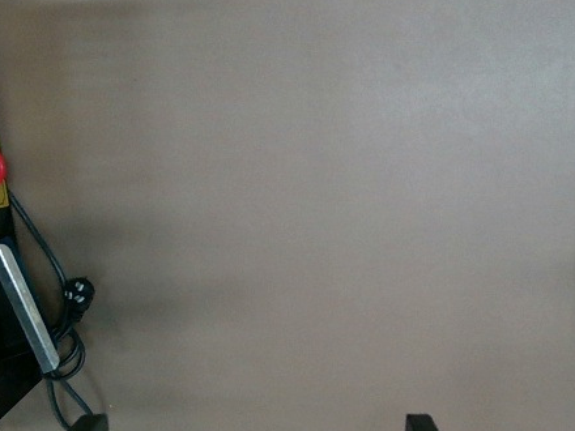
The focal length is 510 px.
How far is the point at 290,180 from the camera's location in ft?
1.96

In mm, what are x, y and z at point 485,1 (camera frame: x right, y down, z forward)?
(220, -237, 563)

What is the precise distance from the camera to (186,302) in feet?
2.05

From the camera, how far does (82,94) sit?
58.9 centimetres

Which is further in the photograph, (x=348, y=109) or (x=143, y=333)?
(x=143, y=333)

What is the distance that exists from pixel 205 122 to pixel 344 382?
0.36m

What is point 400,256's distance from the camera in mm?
609

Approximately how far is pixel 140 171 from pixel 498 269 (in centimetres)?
44.6

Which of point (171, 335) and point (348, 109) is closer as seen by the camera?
point (348, 109)

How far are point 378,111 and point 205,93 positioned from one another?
197mm

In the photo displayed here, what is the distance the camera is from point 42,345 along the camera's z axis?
55.3 centimetres

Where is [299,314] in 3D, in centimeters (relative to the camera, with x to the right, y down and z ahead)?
(1.6, 12.3, 62.4)

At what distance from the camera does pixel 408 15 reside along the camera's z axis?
567 mm

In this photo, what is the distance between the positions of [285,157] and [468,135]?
0.21 m

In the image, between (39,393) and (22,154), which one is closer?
(22,154)

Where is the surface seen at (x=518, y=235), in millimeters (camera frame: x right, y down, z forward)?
(280, 25, 602)

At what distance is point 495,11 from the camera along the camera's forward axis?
56.4 cm

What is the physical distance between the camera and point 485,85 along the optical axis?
57.5 cm

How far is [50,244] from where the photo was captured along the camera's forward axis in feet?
2.02

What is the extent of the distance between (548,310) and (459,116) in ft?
0.88

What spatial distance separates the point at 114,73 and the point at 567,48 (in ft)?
1.68
